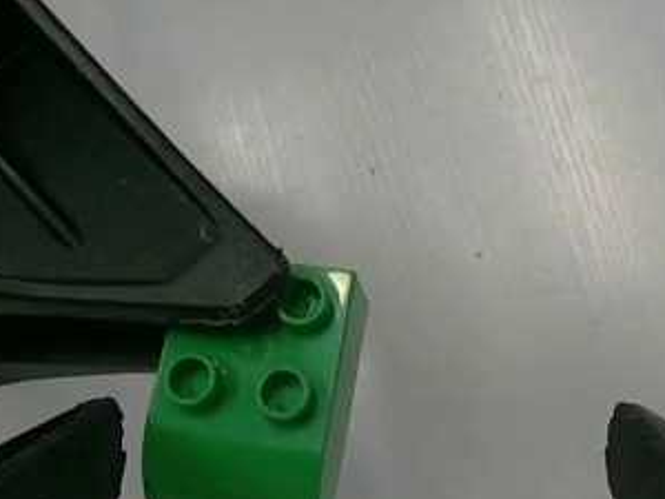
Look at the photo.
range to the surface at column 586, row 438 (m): 0.39
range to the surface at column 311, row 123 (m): 0.45
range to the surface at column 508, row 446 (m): 0.40
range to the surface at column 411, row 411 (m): 0.41
